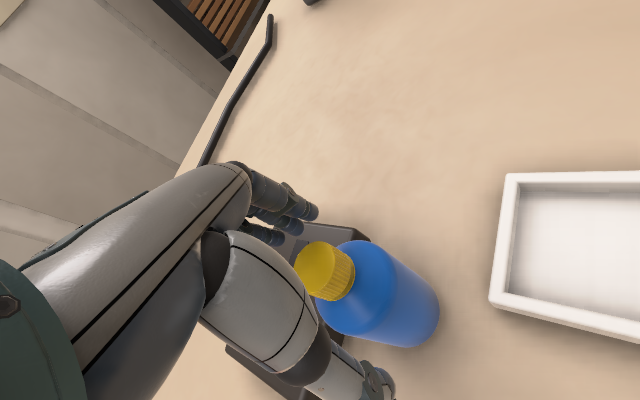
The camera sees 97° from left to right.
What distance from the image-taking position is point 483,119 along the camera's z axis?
0.304m

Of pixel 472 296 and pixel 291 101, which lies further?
pixel 291 101

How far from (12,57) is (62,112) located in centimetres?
32.2

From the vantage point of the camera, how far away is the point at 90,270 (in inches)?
2.15

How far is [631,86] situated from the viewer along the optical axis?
23.6 cm

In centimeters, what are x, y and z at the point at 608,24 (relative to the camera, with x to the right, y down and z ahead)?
(27.4, -16.6, 27.0)

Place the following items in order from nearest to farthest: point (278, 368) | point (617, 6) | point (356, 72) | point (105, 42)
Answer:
1. point (278, 368)
2. point (617, 6)
3. point (356, 72)
4. point (105, 42)

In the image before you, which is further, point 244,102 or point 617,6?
point 244,102

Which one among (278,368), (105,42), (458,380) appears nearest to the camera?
(278,368)

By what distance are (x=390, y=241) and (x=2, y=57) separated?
2288mm

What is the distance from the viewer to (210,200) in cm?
9.0

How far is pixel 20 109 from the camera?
61.84 inches

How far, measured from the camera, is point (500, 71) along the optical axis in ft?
1.042

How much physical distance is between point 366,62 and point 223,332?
1.629ft

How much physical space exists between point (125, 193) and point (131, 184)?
0.072 meters

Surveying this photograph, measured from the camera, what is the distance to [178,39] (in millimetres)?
2165

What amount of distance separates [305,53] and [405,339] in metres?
0.620

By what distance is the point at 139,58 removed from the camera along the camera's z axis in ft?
6.498

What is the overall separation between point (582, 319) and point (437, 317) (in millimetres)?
92

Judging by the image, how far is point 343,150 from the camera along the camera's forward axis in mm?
417

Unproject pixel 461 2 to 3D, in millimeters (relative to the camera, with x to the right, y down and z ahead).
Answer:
(203, -283, 407)

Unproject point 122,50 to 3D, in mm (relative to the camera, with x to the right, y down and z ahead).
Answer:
(-1325, -1003, 1906)

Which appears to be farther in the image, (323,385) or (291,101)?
(291,101)
